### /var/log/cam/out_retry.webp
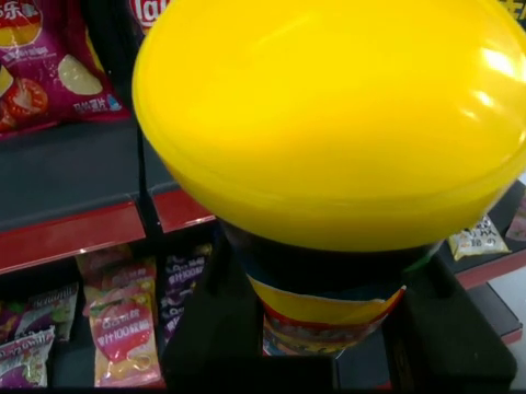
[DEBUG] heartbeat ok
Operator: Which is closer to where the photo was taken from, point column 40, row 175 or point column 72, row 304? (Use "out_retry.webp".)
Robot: point column 40, row 175
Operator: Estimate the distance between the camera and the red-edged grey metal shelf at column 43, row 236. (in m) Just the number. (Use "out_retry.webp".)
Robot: 0.349
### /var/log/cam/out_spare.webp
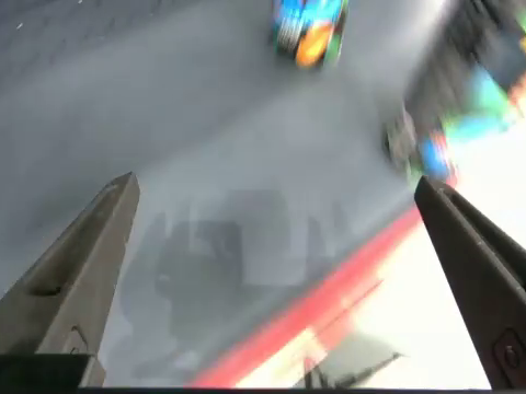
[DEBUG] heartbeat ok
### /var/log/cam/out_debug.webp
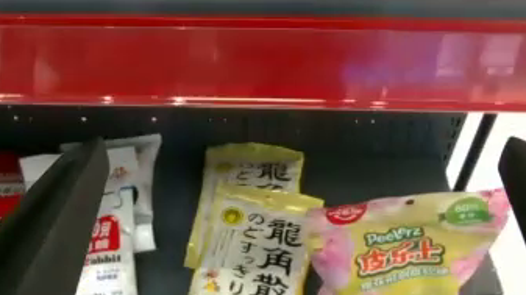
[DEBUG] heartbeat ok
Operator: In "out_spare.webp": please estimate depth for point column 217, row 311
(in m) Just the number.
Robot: 0.217
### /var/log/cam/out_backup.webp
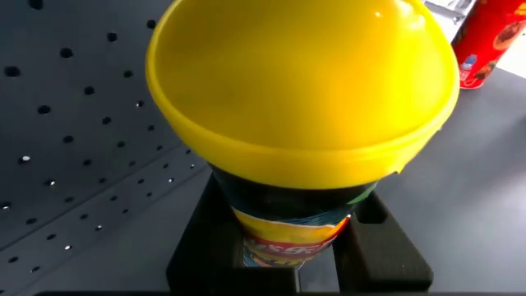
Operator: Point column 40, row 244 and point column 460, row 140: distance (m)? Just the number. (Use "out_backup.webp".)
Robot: 0.436
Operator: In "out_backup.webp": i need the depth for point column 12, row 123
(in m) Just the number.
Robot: 0.158
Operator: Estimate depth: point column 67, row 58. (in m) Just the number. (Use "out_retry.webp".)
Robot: 0.447
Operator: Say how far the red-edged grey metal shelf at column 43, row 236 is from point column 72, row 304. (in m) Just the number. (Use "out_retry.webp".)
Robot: 0.464
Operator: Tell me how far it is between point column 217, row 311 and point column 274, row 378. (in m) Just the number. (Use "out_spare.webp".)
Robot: 0.052
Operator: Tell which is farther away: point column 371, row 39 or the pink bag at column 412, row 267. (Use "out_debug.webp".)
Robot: pink bag at column 412, row 267
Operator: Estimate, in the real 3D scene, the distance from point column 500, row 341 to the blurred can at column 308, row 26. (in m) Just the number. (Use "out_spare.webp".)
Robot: 0.271
